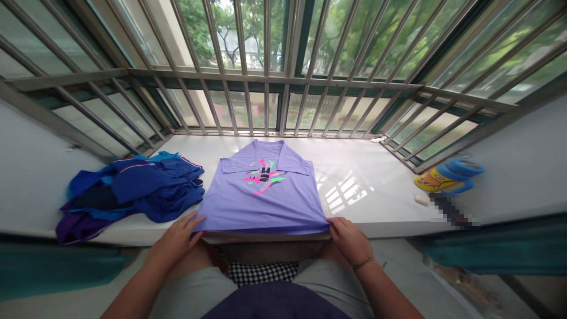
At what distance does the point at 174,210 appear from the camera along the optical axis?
1.580 feet

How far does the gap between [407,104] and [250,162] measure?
1021mm

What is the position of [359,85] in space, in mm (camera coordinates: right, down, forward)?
(398, -460, 686)

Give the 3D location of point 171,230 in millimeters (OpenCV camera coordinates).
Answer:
(-324, 299, 410)

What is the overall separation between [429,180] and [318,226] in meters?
0.597

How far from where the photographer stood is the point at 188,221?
1.454 feet

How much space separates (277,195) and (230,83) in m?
0.776

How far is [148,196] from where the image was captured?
1.505 feet

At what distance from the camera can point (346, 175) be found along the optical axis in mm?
1441

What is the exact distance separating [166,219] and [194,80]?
795mm

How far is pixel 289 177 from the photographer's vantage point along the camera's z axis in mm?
658

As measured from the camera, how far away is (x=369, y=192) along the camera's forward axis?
1.147 metres

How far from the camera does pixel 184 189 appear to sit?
53.0 centimetres

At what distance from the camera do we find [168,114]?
85.2 cm

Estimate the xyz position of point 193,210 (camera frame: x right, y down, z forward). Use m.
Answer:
(-0.306, 0.260, 0.486)

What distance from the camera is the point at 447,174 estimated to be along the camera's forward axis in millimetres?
570
